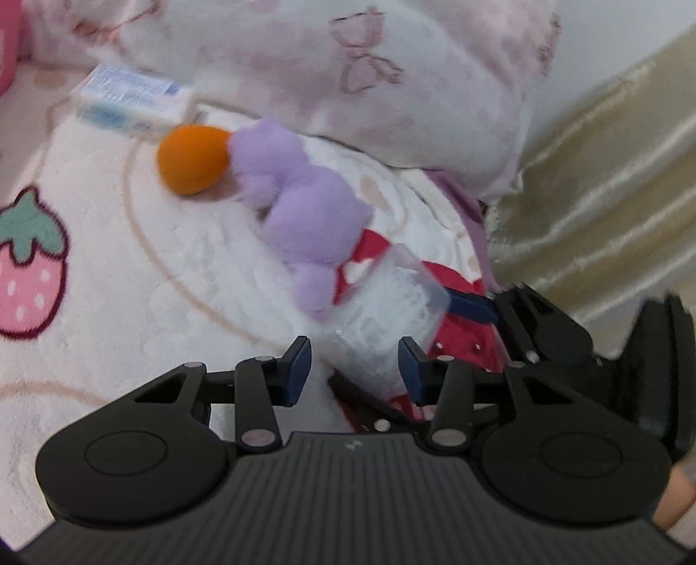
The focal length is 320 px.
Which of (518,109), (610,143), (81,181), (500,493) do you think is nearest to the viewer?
(500,493)

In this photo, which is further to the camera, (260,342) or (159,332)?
(260,342)

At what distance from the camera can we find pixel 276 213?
0.170 meters

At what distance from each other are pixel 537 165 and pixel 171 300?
703 mm

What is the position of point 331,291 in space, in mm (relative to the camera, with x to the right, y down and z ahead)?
(-11, 13, 182)

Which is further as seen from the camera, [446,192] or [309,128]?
[446,192]

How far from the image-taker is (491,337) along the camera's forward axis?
272 millimetres

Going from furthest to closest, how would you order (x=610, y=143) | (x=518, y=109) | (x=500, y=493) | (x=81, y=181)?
(x=610, y=143) > (x=518, y=109) > (x=81, y=181) > (x=500, y=493)

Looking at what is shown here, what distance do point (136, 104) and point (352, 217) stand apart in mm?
156

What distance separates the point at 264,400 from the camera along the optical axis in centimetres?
7.6

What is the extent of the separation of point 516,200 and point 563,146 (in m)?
0.165

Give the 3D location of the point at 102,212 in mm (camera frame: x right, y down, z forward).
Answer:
(-130, -29, 132)

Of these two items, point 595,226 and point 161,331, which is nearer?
point 161,331

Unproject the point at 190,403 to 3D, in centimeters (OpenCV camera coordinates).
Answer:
(-4.0, 3.4, 6.9)

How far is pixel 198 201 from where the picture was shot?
172 mm

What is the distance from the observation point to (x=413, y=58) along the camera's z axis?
224mm

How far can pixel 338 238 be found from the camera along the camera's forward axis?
18.5 cm

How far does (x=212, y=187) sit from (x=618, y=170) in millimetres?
670

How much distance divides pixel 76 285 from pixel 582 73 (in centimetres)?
78.3

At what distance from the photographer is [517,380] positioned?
8.3cm

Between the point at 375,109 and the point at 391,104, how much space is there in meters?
0.015

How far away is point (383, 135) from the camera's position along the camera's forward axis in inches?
10.68

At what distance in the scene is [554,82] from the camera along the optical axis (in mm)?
465
